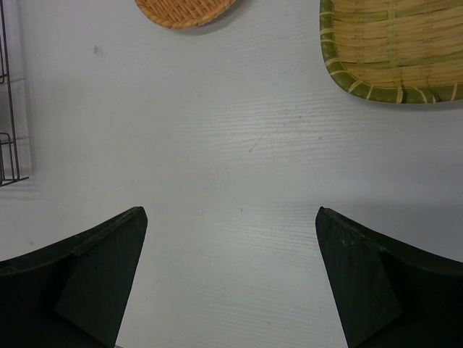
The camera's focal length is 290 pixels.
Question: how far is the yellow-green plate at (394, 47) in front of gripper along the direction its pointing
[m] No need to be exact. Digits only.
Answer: 0.15

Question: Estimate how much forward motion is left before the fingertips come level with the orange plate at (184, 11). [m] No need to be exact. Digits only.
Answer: 0.26

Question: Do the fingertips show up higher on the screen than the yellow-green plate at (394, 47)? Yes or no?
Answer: no

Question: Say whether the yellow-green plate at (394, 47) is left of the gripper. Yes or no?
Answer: no

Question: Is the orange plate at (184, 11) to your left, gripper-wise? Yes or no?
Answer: yes

